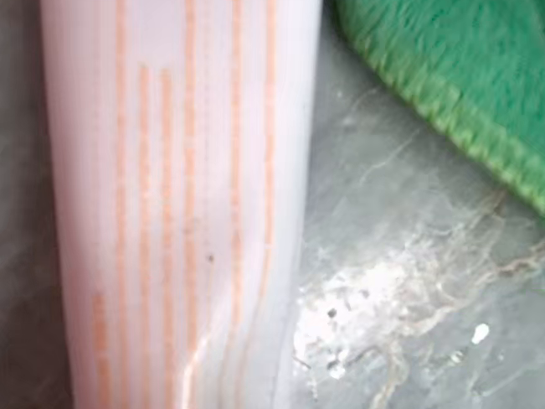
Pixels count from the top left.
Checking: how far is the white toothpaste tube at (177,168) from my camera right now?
Around 7.5 cm.

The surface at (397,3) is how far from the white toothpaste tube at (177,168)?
Around 4.7 cm.

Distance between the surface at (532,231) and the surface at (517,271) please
Around 0.8 cm.

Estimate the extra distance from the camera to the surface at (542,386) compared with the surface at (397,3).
Around 2.5 cm.

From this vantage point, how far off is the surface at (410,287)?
Around 11.0 cm.

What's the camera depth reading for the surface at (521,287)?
Around 11.8 cm.

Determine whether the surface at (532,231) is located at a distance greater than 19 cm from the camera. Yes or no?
No.

